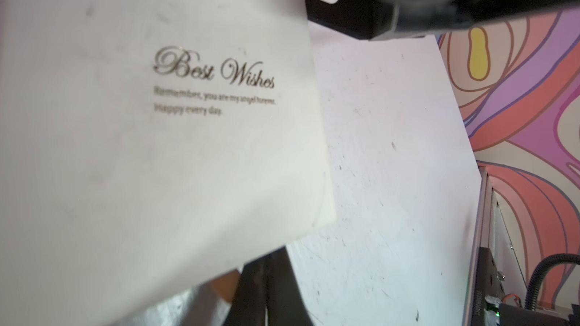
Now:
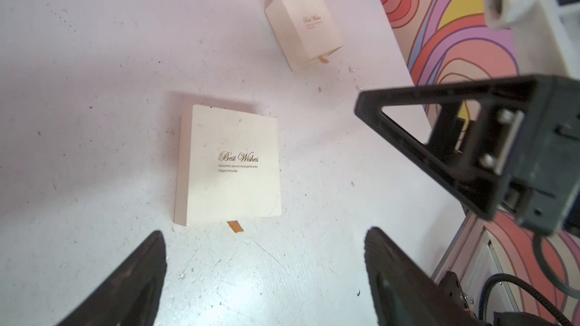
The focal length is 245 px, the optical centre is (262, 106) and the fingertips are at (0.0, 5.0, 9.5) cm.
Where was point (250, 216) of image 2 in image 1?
[269, 237]
